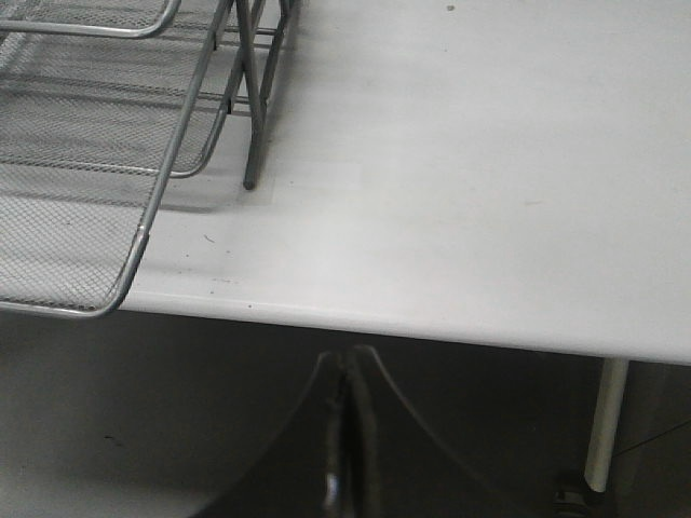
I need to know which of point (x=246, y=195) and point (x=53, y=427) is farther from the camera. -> point (x=53, y=427)
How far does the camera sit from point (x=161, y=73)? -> 20.6 in
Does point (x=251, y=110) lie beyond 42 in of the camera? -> nope
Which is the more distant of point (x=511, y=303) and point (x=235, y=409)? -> point (x=235, y=409)
